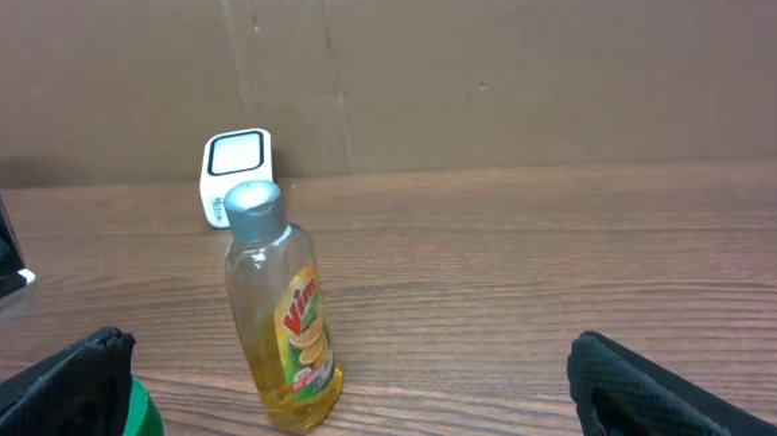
### Is my end effector aligned on the bottle at (271, 267) inside 4 cm? Yes or no?
No

### Along the gripper's forward direction, how far do the fingertips have left to the bottle at (271, 267)?
12.9 cm

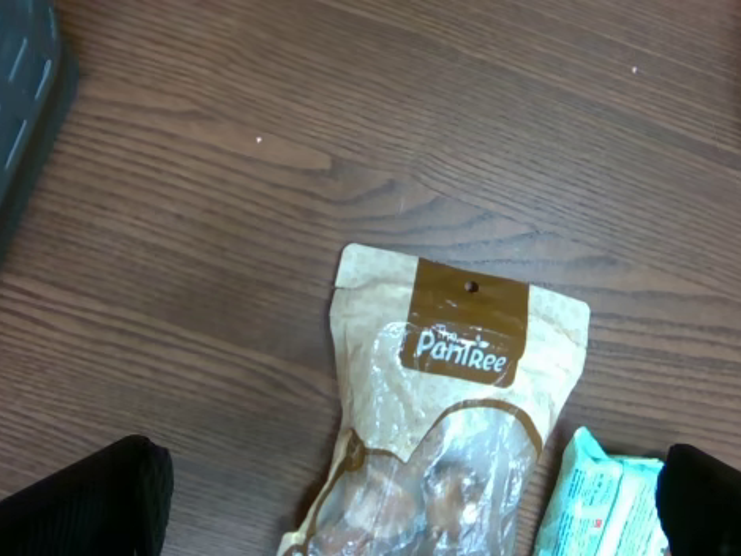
### Along the gripper's forward direction, how far do the fingertips have left to the PanTree snack pouch at (462, 341)?
17.1 cm

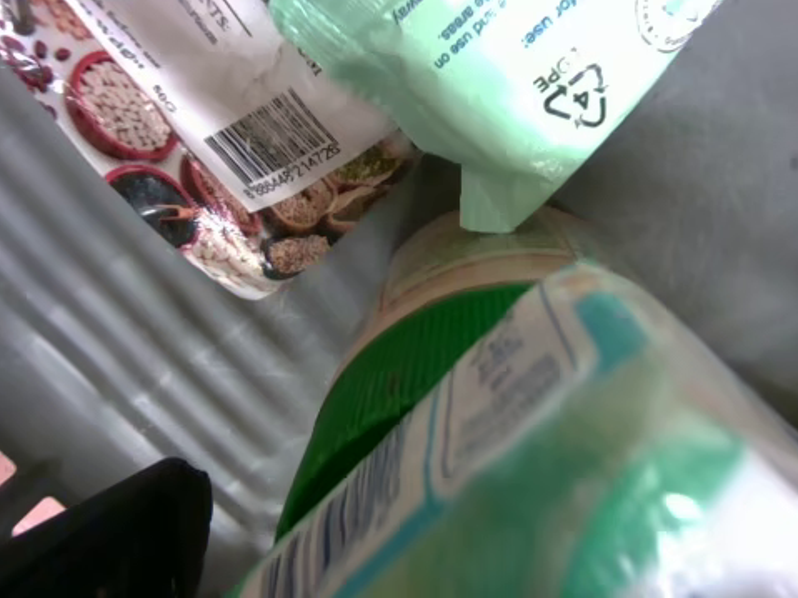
### Along the gripper's forward direction, how far do the fingertips have left to the barcode at (277, 134)?
3.1 cm

